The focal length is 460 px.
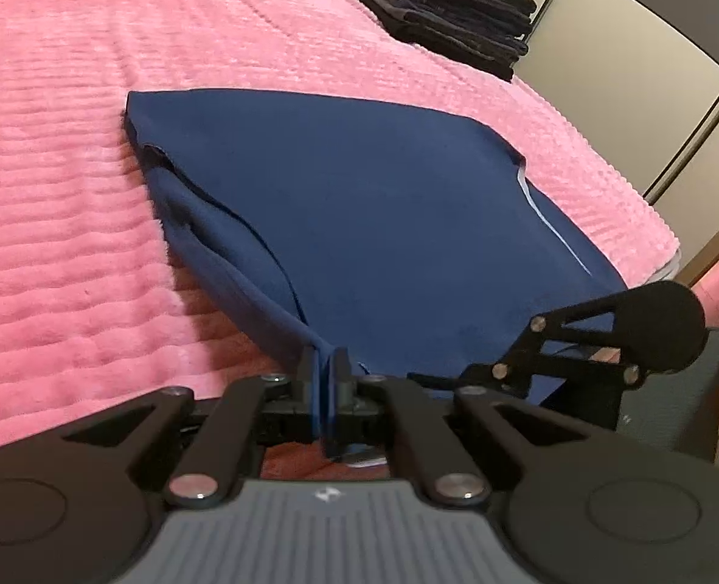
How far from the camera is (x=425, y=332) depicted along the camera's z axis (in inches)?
11.00

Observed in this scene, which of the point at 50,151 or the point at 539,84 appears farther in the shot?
the point at 539,84

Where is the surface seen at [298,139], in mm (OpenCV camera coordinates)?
(-48, -121, 345)

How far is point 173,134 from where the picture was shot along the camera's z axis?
0.288 m

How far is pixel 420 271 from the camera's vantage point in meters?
0.311

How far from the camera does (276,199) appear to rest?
0.293 meters

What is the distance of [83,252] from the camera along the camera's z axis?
217 millimetres

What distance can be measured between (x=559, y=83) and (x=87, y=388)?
6.178 ft

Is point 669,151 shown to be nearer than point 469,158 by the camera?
No

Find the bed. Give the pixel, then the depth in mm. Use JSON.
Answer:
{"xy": [0, 113], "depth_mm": 241}

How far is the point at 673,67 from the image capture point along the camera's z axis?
115.9cm

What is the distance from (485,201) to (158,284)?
0.998 feet

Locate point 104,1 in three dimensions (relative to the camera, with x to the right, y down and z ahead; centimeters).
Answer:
(-30.7, -34.8, 40.4)

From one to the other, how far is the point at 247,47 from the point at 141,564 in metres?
0.520

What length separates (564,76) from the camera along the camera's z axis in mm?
1538

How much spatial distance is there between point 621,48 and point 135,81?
5.500ft

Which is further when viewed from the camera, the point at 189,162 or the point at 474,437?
the point at 189,162

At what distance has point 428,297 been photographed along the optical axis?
0.299 m
